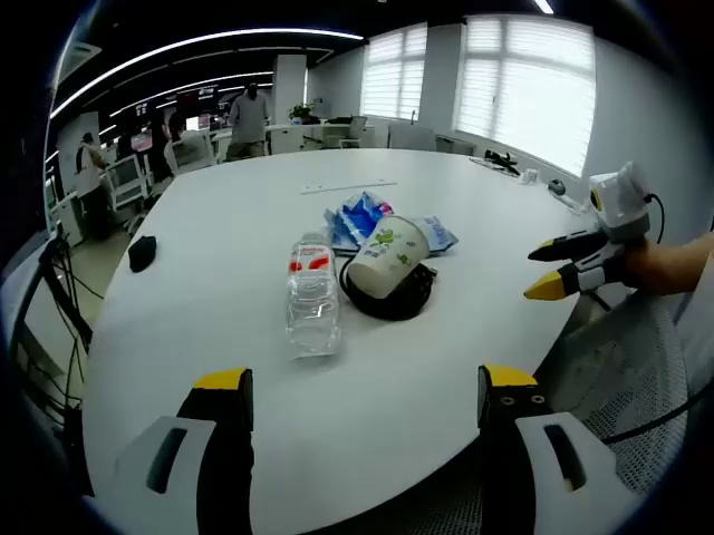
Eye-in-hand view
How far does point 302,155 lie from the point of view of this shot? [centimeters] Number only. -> 93.7
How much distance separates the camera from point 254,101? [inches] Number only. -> 76.8
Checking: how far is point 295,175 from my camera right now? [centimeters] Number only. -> 67.7
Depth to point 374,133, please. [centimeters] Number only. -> 317.3
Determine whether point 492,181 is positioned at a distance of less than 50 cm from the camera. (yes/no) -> No.
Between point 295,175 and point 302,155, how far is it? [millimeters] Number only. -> 336
